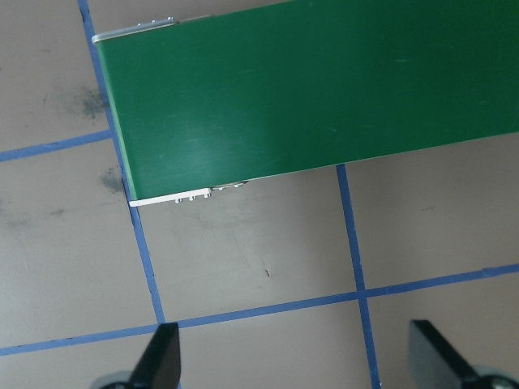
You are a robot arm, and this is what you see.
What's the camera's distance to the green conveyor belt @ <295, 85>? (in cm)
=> 33.8 cm or so.
